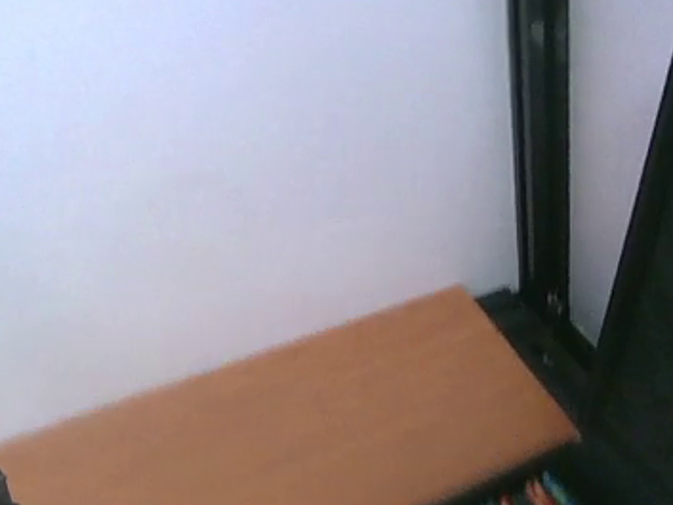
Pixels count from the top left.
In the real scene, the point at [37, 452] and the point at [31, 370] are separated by 58mm, point to point.
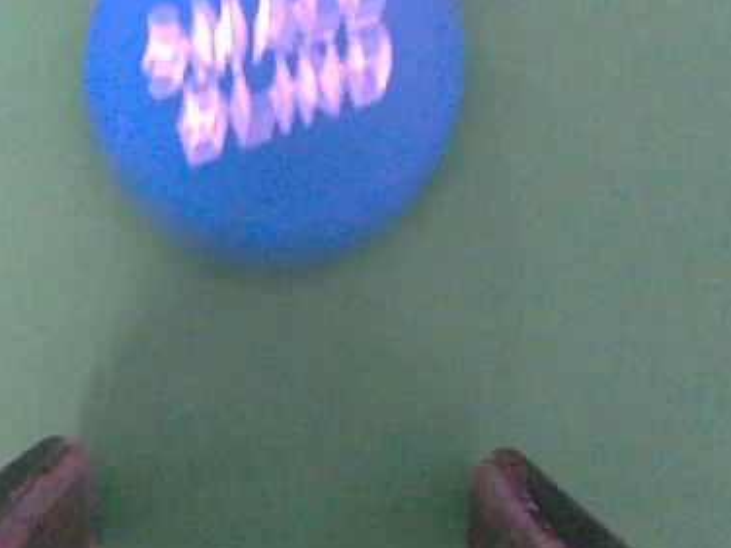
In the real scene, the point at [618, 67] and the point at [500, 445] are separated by 51mm, point to point.
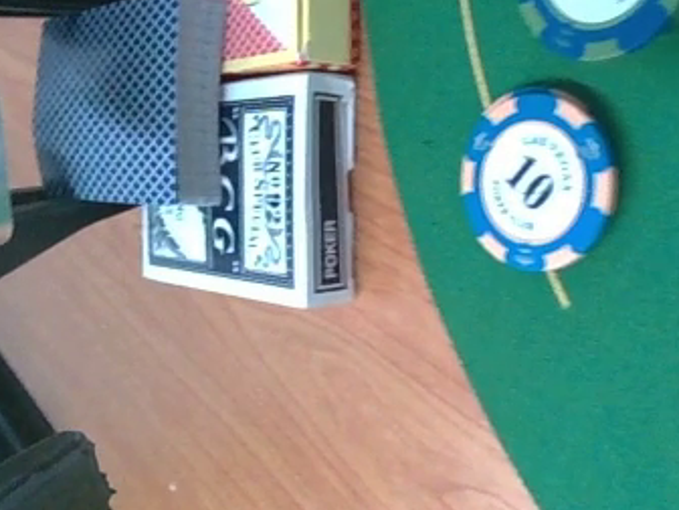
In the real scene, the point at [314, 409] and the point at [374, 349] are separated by 35mm, point to point.
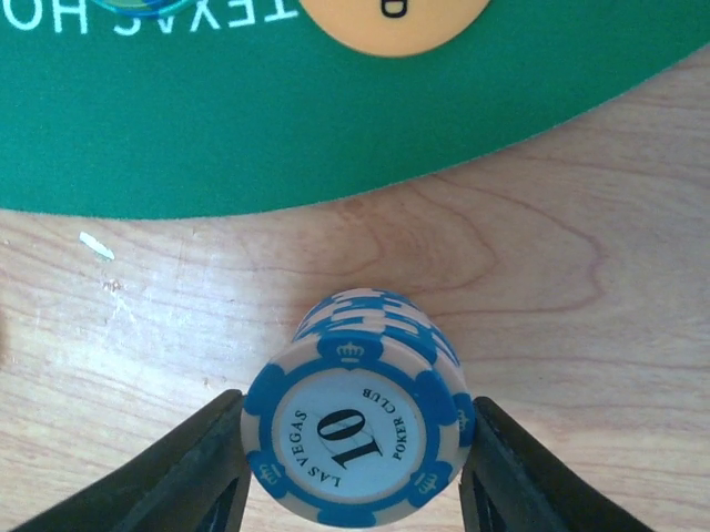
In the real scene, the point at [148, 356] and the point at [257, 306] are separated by 35mm, point to point.
